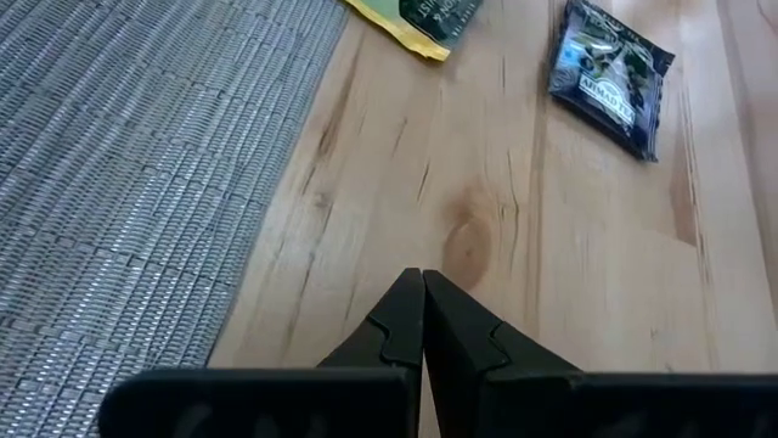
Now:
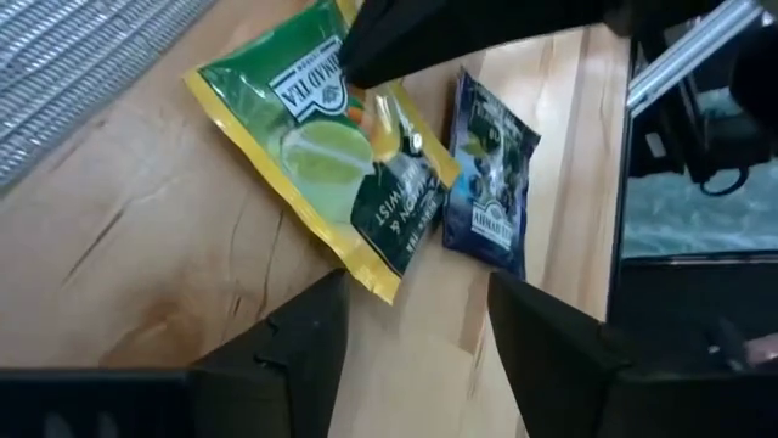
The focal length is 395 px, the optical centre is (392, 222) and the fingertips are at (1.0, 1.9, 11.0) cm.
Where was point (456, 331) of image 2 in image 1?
[669, 226]
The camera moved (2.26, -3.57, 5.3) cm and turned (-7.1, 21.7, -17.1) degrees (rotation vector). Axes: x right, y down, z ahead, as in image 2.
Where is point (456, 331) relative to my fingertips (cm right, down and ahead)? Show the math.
In image 1: (669, 226)
Lens distortion: small
Corrected for the turn = (669, 226) rotated by (7.1, -21.7, 17.1) degrees = (483, 229)
Parallax in y = 229 - 331 = -102 px
Pixels from centre = 229 - 222 = 7 px
Depth = (focal length × move down - pixels from centre × move ahead) / parallax = (395 × (-3.57) - 7 × 5.3) / (-102) = (-1410.15 - 37.1) / (-102) = -1447.25 / (-102) = 14.2 cm
Right of the camera = (x - centre x) × depth / focal length = (456 - 392) × 14.2 / 395 = 2.3 cm
Down from the camera = (y - centre y) × depth / focal length = (331 - 222) × 14.2 / 395 = 3.9 cm
Offset = (right, down, depth) - fingertips = (2.3, 3.9, 14.2) - (1.0, 1.9, 11.0) = (1.3, 2.0, 3.2) cm
Between the fingers? no
